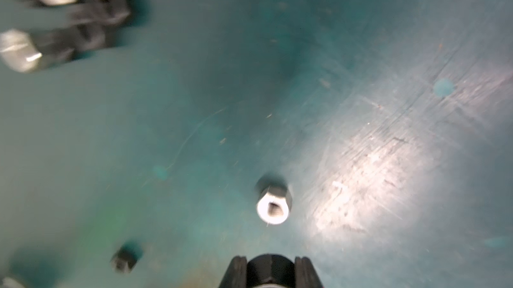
(1) More than 3.9 centimetres wide: is that true of the silver nut at (275, 198)? (Y/N)
Solution: N
